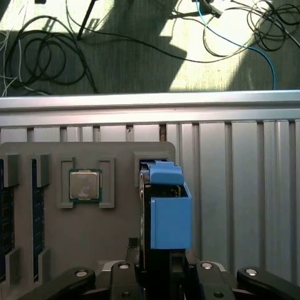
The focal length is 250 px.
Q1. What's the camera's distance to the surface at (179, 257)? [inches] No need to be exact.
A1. 5 inches

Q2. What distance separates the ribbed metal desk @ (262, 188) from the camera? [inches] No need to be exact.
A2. 12 inches

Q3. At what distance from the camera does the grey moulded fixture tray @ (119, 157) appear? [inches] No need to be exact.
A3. 11 inches

